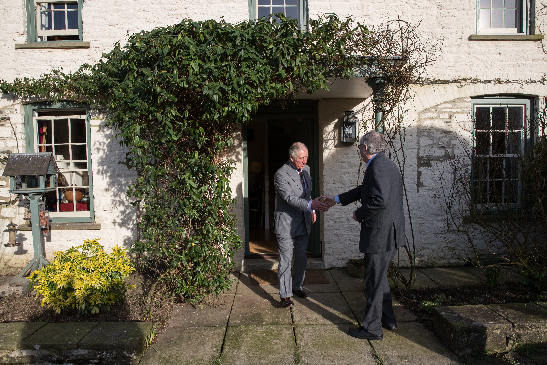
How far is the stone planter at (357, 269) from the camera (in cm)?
526.6
